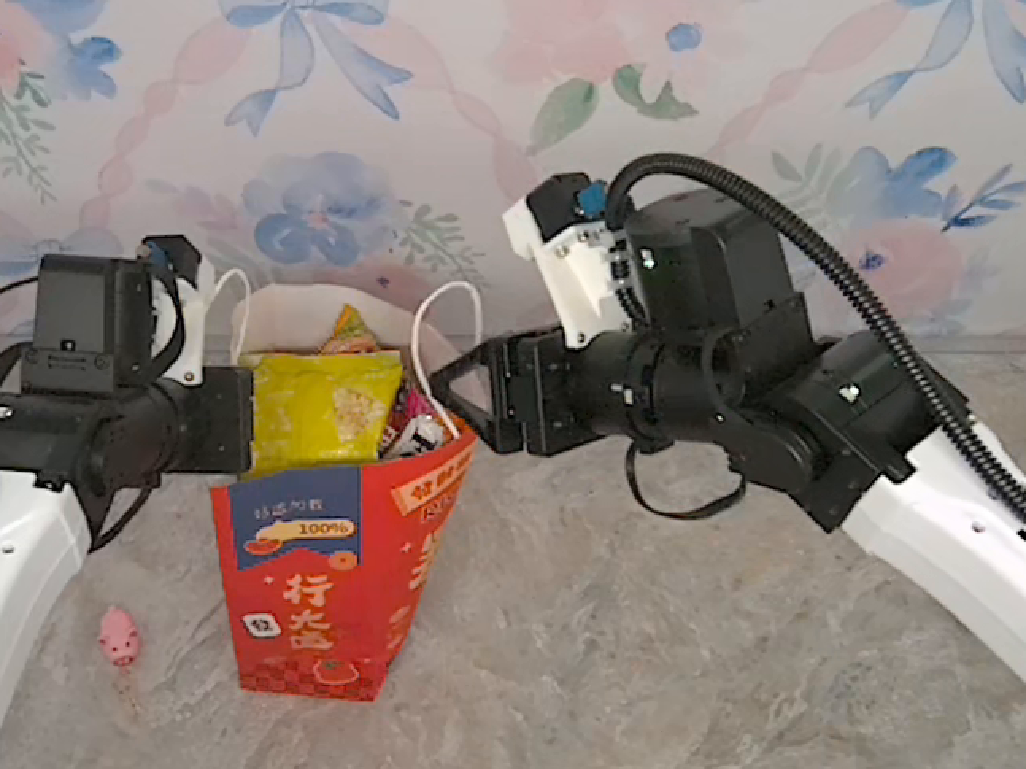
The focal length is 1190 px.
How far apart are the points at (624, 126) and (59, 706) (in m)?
0.701
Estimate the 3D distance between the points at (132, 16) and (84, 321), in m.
0.493
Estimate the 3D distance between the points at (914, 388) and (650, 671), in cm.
51.5
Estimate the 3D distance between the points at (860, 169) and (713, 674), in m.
0.497
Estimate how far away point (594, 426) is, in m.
0.650
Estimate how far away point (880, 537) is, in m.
0.526
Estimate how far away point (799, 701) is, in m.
0.978
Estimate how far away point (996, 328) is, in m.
1.261
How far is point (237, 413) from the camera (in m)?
0.730
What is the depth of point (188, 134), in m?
1.084
